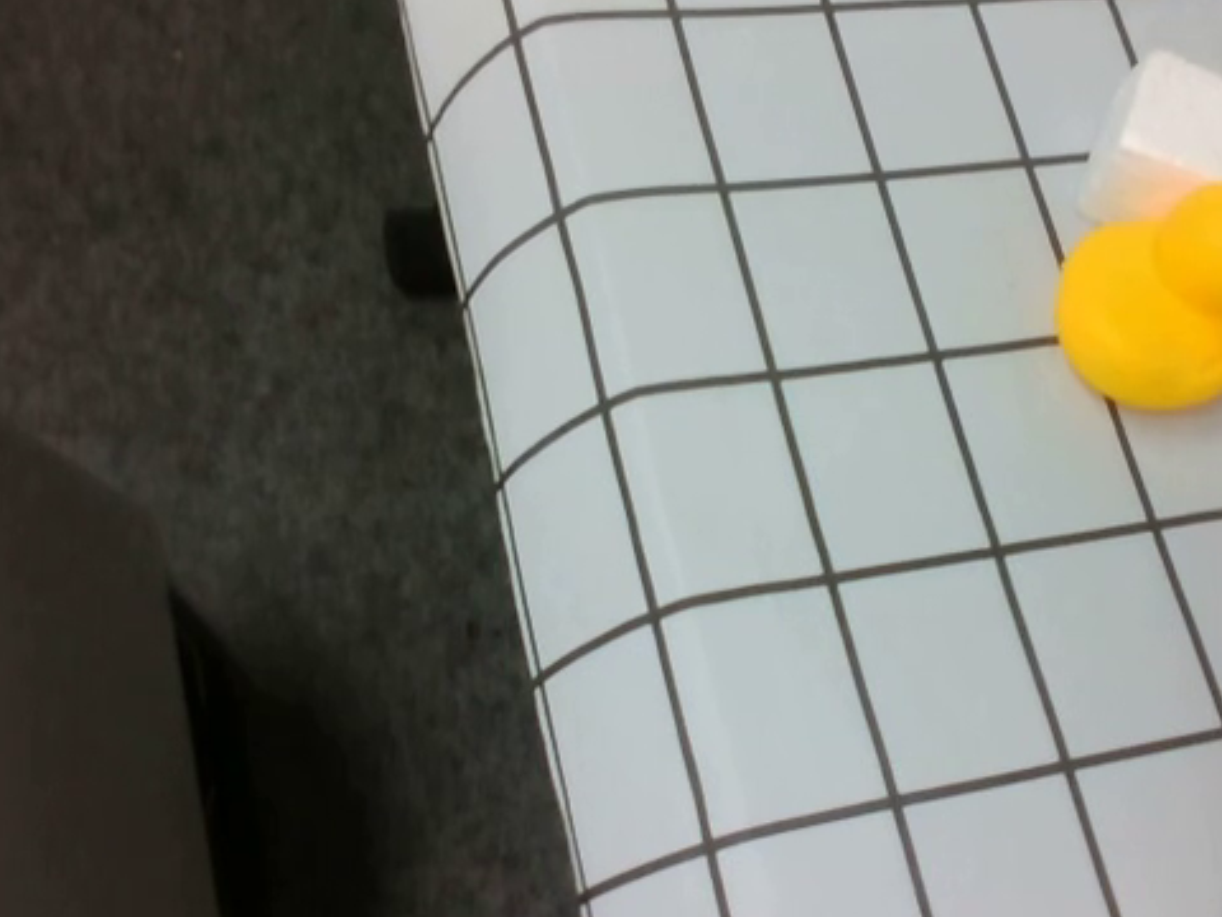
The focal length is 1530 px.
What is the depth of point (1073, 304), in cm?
37.4
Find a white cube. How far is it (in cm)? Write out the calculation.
Pixel: (1182, 128)
Edges: (1152, 217), (1213, 75)
Size in the image = sqrt((1213 - 1152)**2 + (217 - 75)**2) = 155 px
True size ~ 3.7 cm
Distance from the camera = focal length * true size / size in the image = 1530 * 3.7 / 155 = 36.5 cm
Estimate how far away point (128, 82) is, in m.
1.081
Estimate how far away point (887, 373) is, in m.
0.373
